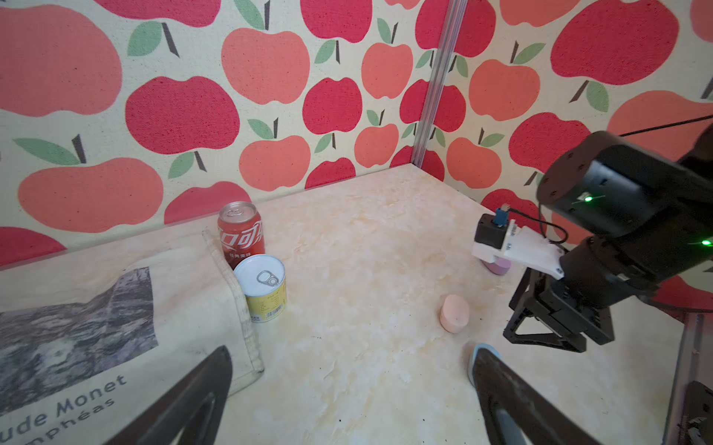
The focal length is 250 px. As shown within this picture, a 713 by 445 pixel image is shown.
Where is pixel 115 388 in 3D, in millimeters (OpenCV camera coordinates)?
(-227, 154, 240)

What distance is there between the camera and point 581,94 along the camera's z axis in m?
0.550

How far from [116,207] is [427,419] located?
2.047ft

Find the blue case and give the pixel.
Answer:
[486,346]

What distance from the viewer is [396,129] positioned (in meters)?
0.838

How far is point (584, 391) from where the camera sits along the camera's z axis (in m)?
0.352

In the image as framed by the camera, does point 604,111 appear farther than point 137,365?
Yes

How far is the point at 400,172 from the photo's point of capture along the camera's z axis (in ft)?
2.748

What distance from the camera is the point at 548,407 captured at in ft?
0.215

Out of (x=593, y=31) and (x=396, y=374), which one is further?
(x=593, y=31)

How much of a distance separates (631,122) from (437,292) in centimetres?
51.2

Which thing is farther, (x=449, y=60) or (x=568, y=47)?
(x=449, y=60)

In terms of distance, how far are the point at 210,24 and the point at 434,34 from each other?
1.995 ft

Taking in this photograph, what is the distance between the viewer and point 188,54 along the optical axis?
1.445 ft

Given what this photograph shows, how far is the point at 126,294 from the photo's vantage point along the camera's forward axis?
0.311m

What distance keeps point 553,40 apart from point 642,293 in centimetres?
61.1

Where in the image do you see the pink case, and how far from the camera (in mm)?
(454, 317), 392 mm

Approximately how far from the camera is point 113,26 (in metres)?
0.374

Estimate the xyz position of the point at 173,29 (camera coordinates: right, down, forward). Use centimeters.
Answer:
(-29.6, -29.4, 41.4)
